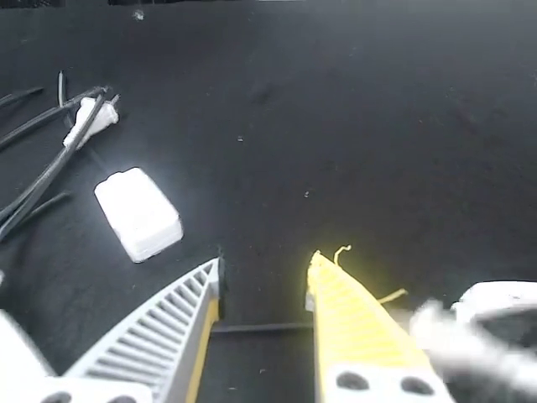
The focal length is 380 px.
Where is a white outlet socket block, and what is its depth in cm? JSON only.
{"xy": [138, 214], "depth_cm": 20.0}
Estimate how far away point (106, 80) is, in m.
0.303
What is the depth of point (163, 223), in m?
0.198
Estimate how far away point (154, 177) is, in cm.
24.5
